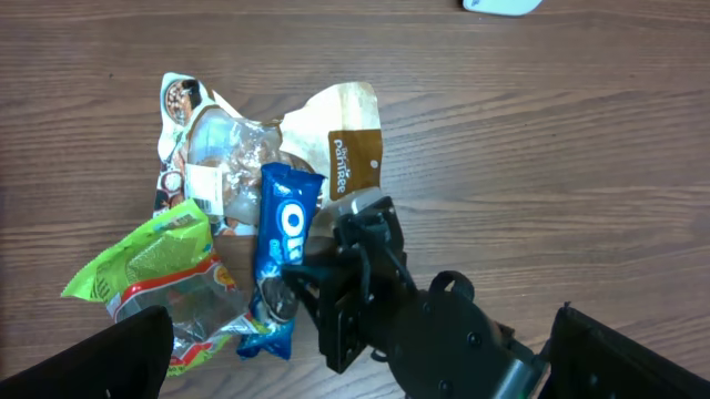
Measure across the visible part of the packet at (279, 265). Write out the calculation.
Real size ≈ 17.5 cm
Endpoints: (268, 350), (292, 169)
Size in pixels = √((292 − 268)² + (350 − 169)²) = 183 px
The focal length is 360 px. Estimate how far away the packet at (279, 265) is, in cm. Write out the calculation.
Distance from the camera = focal length × real size ÷ size in pixels = 360 × 17.5 ÷ 183 = 34.4 cm
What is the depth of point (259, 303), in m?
0.336
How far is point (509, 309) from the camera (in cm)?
41.1
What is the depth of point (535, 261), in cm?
41.8
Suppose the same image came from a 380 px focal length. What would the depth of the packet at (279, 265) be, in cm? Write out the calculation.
Distance from the camera = focal length × real size ÷ size in pixels = 380 × 17.5 ÷ 183 = 36.3 cm
